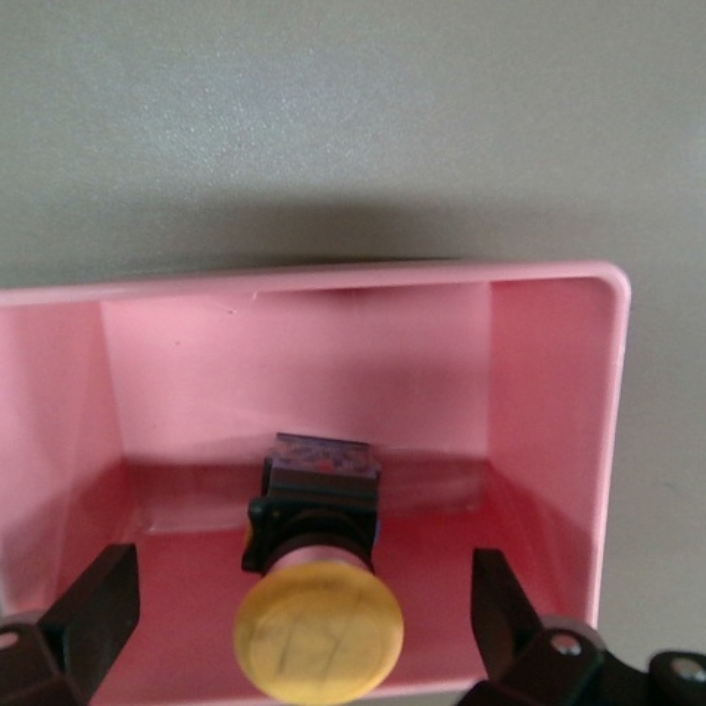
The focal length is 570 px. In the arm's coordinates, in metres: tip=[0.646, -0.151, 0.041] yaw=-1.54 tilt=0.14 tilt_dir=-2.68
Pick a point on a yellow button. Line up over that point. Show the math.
Yellow button: pixel (318, 634)
Where the gripper would land: (310, 562)
Gap right in the image ≈ 0.001 m
Gap up in the image ≈ 0.008 m (as if seen from straight overhead; perspective puts the point's pixel below the landing spot)
Image right, in the arm's axes = (cos(yaw), sin(yaw)) = (cos(-1.54), sin(-1.54)) = (0.031, -1.000)
Image up, in the arm's axes = (-sin(yaw), cos(yaw)) = (1.000, 0.031)
Move = gap right × image right + gap up × image up = 0.001 × (0.031, -1.000) + 0.008 × (1.000, 0.031) = (0.008, -0.001) m
Target = tip + move = (0.646, -0.151) + (0.008, -0.001) = (0.654, -0.152) m
Distance to move = √(0.008² + (-0.001)²) = 0.008 m
Lined up to begin with (within 0.02 m)? 0.008 < 0.02, so yes
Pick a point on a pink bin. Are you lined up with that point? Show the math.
Pink bin: pixel (550, 427)
Where the gripper would land: (310, 562)
Gap right in the image ≈ 0.067 m
Gap up in the image ≈ 0.040 m
Image right, in the arm's axes = (cos(yaw), sin(yaw)) = (cos(-1.54), sin(-1.54)) = (0.031, -1.000)
Image up, in the arm's axes = (-sin(yaw), cos(yaw)) = (1.000, 0.031)
Move = gap right × image right + gap up × image up = 0.067 × (0.031, -1.000) + 0.040 × (1.000, 0.031) = (0.042, -0.066) m
Target = tip + move = (0.646, -0.151) + (0.042, -0.066) = (0.688, -0.217) m
Distance to move = √(0.042² + (-0.066)²) = 0.078 m
Lined up (within 0.02 m)? 0.078 ≥ 0.02, so no
